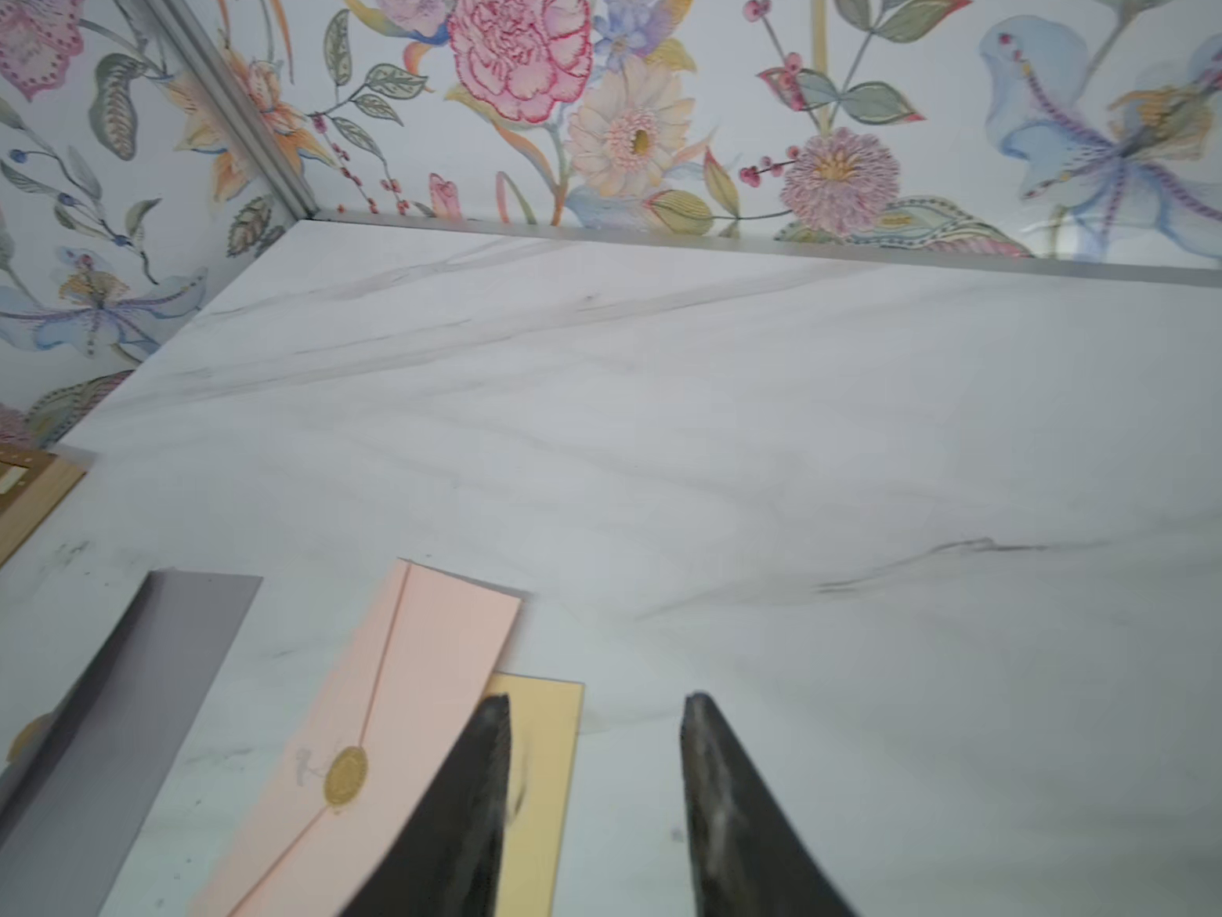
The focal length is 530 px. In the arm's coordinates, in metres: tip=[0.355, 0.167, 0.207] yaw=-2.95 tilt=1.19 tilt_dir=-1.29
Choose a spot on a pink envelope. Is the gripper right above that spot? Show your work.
Pink envelope: at (388, 734)
Going straight down, the gripper lands at: (692, 841)
Gap right in the picture: about -0.168 m
Gap up in the picture: about 0.048 m
Picture right, in the arm's axes = (cos(yaw), sin(yaw)) = (cos(-2.95), sin(-2.95)) = (-0.982, -0.190)
Picture up, in the arm's axes = (-sin(yaw), cos(yaw)) = (0.190, -0.982)
Move = gap right * picture right + gap up * picture up = -0.168 * (-0.982, -0.190) + 0.048 * (0.190, -0.982) = (0.174, -0.015) m
New position = tip + move = (0.355, 0.167) + (0.174, -0.015) = (0.529, 0.152) m
Distance to move = sqrt(0.174^2 + (-0.015)^2) = 0.175 m
Lined up (within 0.02 m)? 0.175 >= 0.02, so no
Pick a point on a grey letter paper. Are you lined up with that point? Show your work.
Grey letter paper: at (125, 711)
Going straight down, the gripper lands at: (692, 841)
Gap right in the picture: about -0.366 m
Gap up in the picture: about 0.069 m
Picture right, in the arm's axes = (cos(yaw), sin(yaw)) = (cos(-2.95), sin(-2.95)) = (-0.982, -0.190)
Picture up, in the arm's axes = (-sin(yaw), cos(yaw)) = (0.190, -0.982)
Move = gap right * picture right + gap up * picture up = -0.366 * (-0.982, -0.190) + 0.069 * (0.190, -0.982) = (0.373, 0.002) m
New position = tip + move = (0.355, 0.167) + (0.373, 0.002) = (0.728, 0.169) m
Distance to move = sqrt(0.373^2 + 0.002^2) = 0.373 m
Lined up (within 0.02 m)? 0.373 >= 0.02, so no
